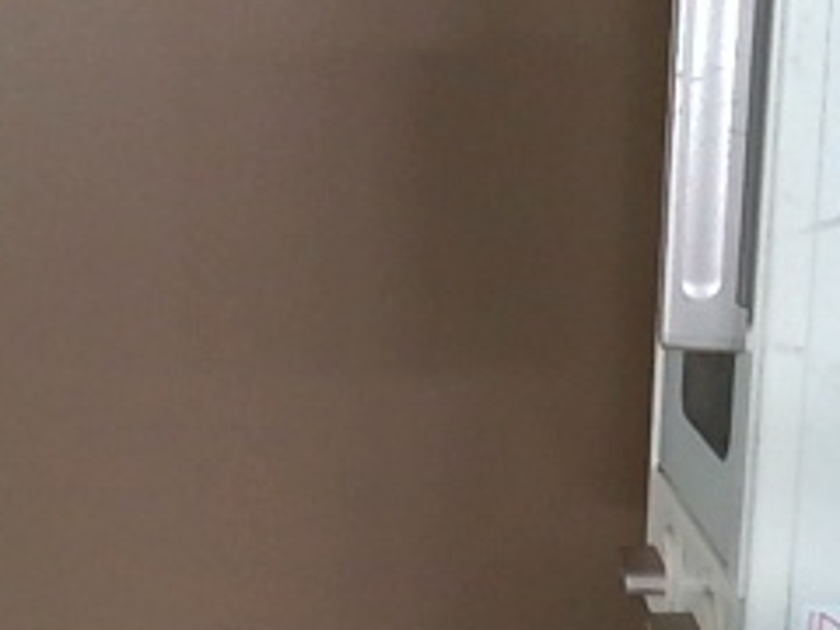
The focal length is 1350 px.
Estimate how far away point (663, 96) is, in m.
0.599
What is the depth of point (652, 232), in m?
0.610
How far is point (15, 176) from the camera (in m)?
0.609
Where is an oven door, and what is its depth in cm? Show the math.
Position in the image: (722, 155)
Edge pixels: (670, 115), (764, 120)
Size in pixels = √((764 - 670)² + (120 - 115)²) = 94 px
Physical size ≈ 2.8 cm
Distance from the camera = focal length × physical size / size in pixels = 1350 × 2.8 / 94 = 40.2 cm
